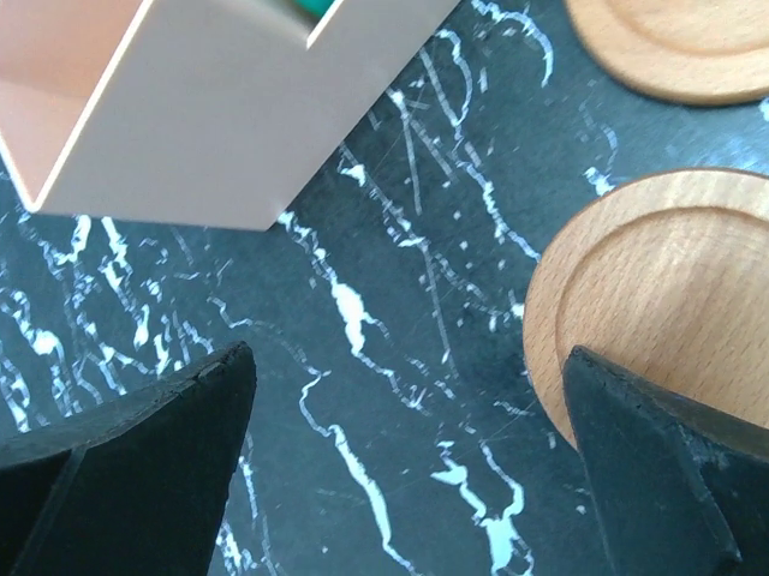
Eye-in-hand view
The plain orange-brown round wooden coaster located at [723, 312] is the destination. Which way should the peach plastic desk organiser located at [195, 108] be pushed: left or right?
right
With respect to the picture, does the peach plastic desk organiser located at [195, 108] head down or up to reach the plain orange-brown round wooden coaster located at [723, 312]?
down
